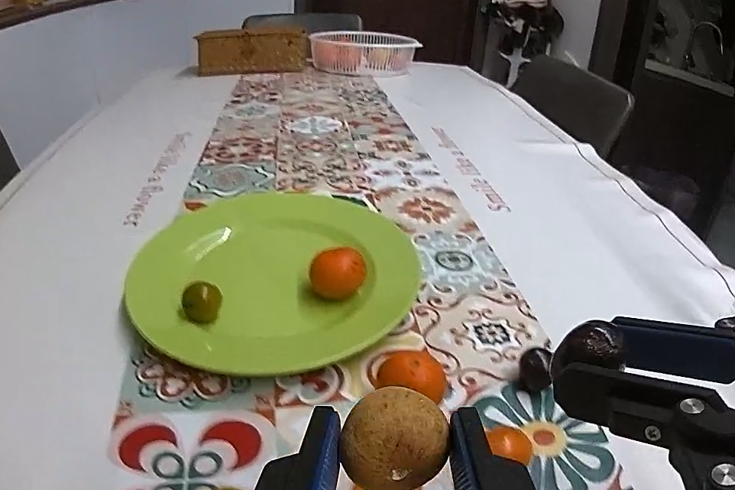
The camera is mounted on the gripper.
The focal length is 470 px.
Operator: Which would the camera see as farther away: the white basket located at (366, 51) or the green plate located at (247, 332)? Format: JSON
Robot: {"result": "white basket"}
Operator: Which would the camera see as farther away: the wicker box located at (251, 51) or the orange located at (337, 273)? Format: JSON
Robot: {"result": "wicker box"}
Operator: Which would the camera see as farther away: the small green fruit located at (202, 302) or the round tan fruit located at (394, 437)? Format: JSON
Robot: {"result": "small green fruit"}
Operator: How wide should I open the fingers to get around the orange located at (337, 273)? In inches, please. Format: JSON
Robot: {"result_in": 1.5}
